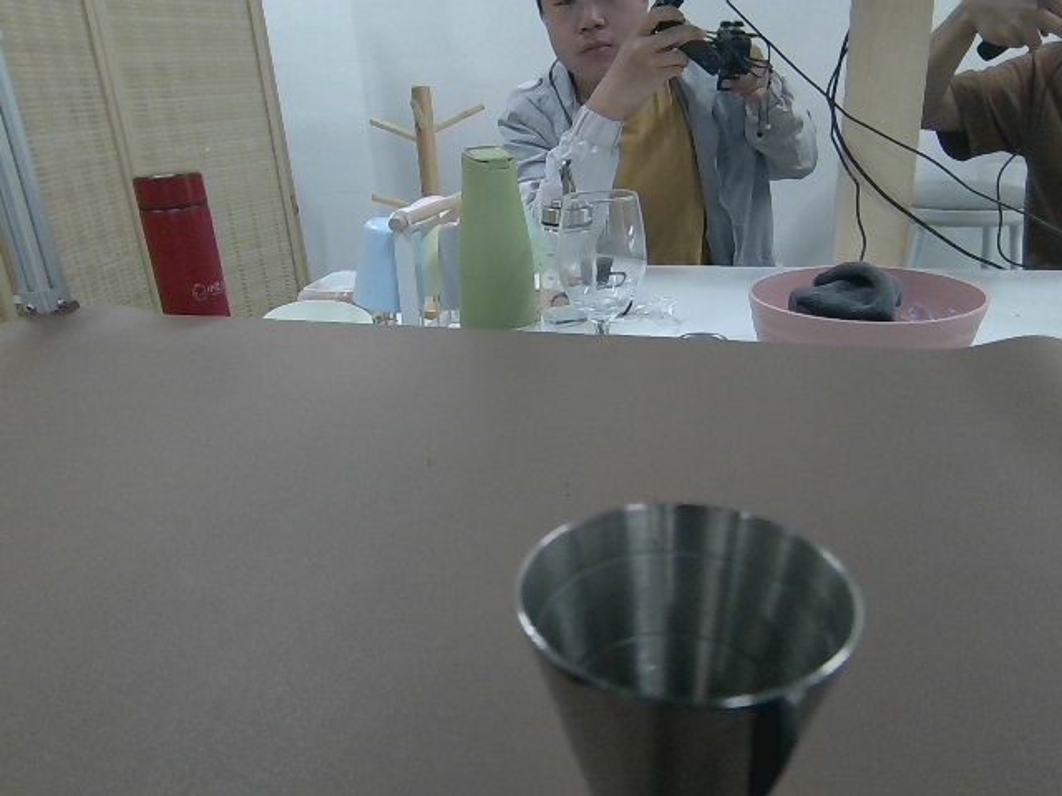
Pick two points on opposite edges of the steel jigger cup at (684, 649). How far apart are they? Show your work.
Actual size: about 4.2 cm
Opposite edges: (533, 649), (853, 649)
Apparent size = 853 - 533 = 320 px
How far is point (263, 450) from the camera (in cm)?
43.6
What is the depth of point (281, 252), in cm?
190.9
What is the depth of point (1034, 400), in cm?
43.8
